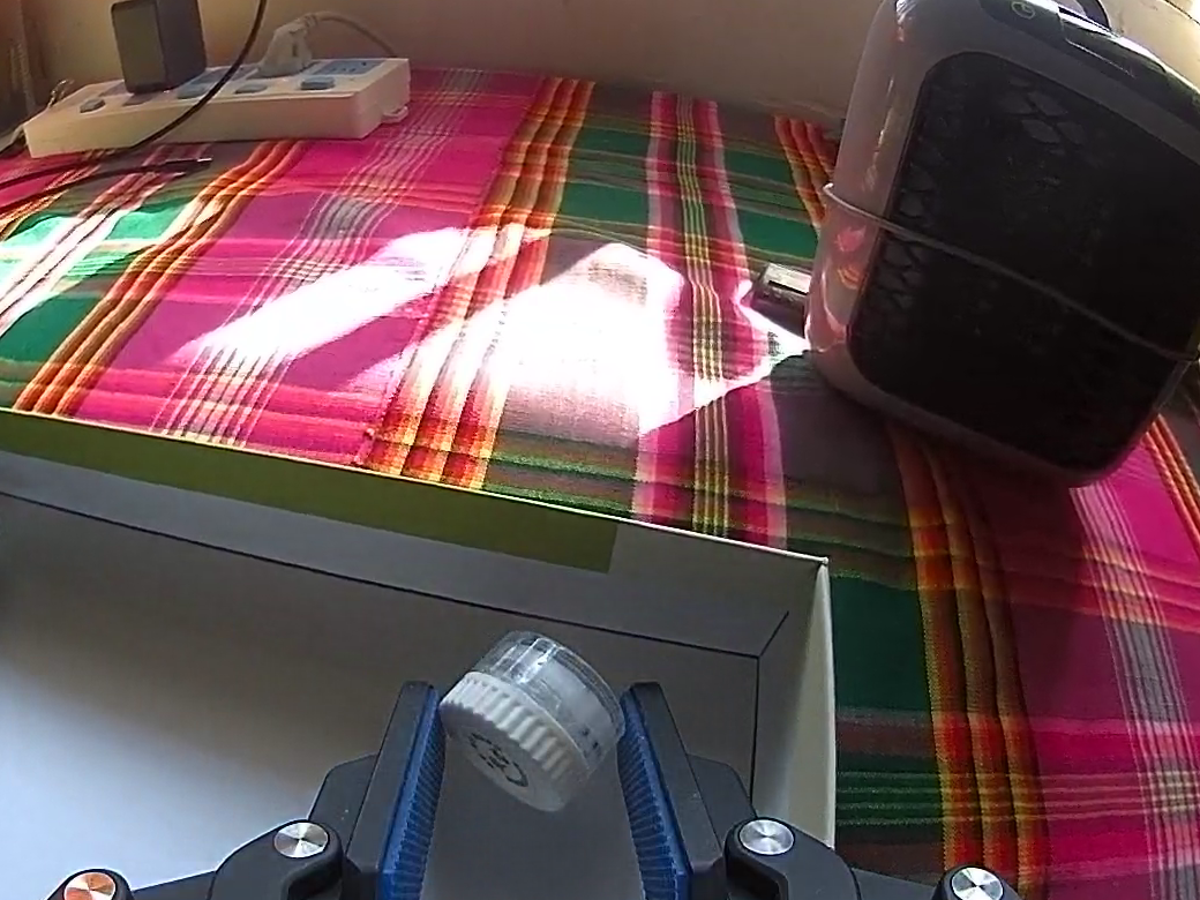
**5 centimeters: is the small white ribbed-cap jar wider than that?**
no

